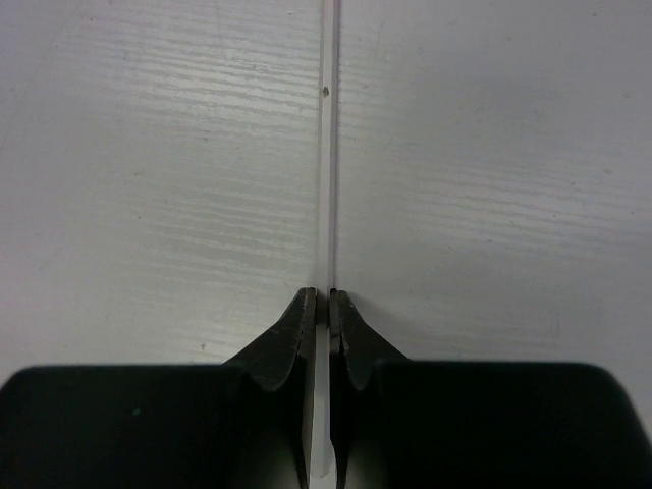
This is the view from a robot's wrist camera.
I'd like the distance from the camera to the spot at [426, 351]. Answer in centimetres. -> 15.1
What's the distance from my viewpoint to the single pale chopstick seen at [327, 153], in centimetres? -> 14.5
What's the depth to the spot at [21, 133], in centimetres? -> 15.4
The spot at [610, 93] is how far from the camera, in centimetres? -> 13.4
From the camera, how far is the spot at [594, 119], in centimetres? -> 13.5
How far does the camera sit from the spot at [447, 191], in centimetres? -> 14.3
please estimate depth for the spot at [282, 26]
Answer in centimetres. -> 14.1
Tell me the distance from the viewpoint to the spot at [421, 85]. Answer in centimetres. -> 13.9
